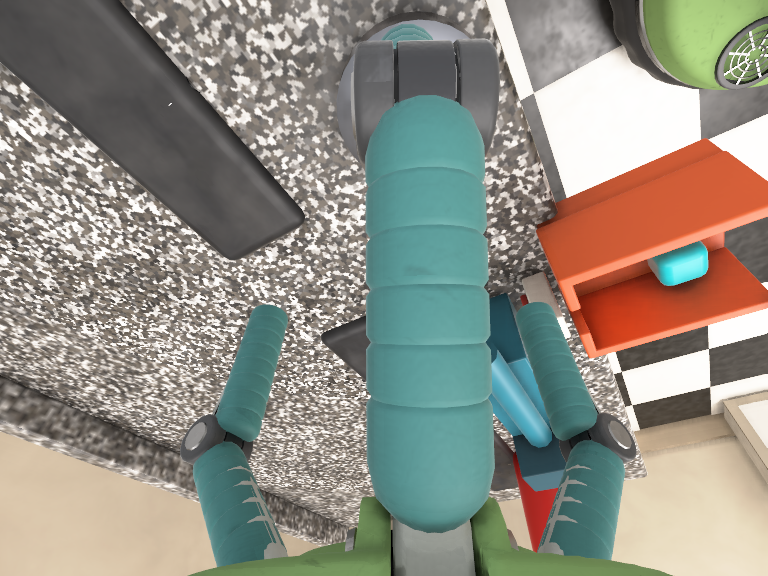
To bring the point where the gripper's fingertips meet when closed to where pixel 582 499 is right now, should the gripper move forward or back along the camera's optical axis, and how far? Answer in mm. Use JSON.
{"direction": "back", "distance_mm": 38}

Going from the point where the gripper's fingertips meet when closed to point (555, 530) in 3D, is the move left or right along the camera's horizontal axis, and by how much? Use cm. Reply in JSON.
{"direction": "right", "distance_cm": 3.2}

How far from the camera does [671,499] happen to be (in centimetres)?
225.1

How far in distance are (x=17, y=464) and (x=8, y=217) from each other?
199.4 centimetres

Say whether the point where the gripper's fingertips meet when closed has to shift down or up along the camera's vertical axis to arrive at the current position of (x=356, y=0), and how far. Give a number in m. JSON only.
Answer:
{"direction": "up", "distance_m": 0.148}

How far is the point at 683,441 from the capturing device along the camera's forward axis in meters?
2.359

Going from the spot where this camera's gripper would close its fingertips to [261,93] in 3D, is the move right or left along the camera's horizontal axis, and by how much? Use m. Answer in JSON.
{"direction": "left", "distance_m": 0.085}

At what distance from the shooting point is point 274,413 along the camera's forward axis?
549mm

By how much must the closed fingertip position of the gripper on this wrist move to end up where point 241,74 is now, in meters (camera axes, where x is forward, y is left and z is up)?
(0.114, 0.095, 0.121)

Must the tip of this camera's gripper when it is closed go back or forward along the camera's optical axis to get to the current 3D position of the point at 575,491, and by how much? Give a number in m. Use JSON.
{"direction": "back", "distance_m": 0.035}

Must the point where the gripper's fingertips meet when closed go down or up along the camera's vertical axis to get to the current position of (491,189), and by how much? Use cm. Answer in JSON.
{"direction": "up", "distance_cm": 6.4}

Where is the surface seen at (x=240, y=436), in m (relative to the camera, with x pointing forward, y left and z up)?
(0.117, 0.043, -0.044)

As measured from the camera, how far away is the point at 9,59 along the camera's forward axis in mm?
231

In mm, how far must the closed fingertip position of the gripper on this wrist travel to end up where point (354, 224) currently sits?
200

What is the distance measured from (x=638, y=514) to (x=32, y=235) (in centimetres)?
297.0

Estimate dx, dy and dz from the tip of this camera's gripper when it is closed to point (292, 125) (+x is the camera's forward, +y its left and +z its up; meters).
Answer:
(0.136, 0.068, 0.099)

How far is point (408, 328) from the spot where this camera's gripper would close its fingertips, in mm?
93

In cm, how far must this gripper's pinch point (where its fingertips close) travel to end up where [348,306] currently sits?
26.8

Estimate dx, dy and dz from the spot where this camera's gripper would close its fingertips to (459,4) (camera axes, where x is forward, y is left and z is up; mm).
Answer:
(89, -36, 146)

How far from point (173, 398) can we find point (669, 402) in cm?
265.9
